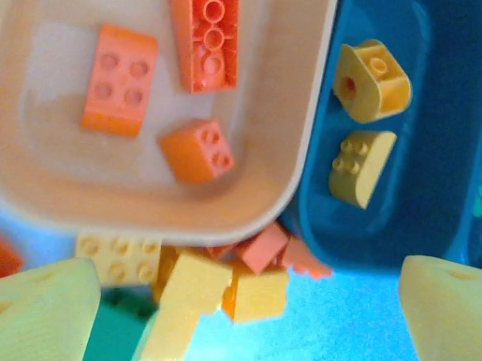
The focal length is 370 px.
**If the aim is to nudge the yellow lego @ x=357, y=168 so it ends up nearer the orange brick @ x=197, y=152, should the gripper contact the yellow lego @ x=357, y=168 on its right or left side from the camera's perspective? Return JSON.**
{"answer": "right"}

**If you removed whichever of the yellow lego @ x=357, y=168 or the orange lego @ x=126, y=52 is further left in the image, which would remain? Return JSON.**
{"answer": "the yellow lego"}

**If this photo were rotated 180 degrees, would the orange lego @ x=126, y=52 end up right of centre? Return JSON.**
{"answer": "yes"}

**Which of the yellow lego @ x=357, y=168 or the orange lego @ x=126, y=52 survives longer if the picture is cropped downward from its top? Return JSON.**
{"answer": "the yellow lego"}

